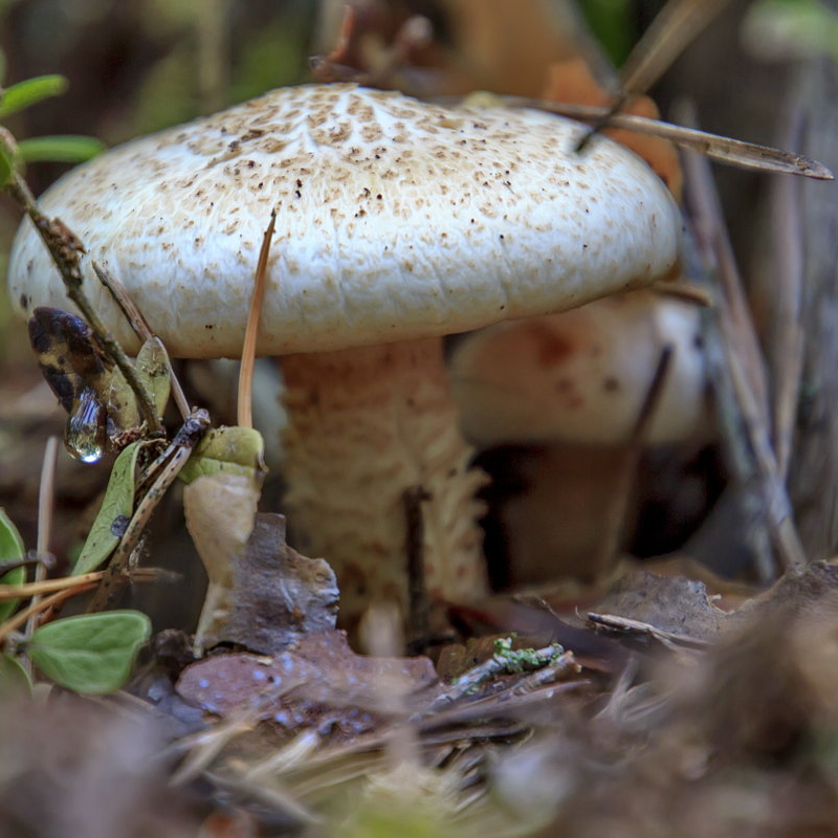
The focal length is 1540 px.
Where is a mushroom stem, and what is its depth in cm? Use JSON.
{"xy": [376, 471], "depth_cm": 21.1}
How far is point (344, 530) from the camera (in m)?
0.213
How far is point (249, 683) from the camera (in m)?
0.170
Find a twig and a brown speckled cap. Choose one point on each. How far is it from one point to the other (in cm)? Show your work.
Twig: at (743, 357), depth: about 24.1 cm
Brown speckled cap: at (352, 220), depth: about 17.5 cm
Gap in the image plane: about 6.2 cm
Depth gap = 24.1 - 17.5 = 6.6 cm
Total distance = sqrt(gap in the image plane^2 + depth gap^2) = sqrt(6.2^2 + 6.6^2) = 9.1 cm
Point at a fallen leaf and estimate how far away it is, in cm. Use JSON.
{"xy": [304, 684], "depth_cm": 16.8}
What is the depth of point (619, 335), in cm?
24.1
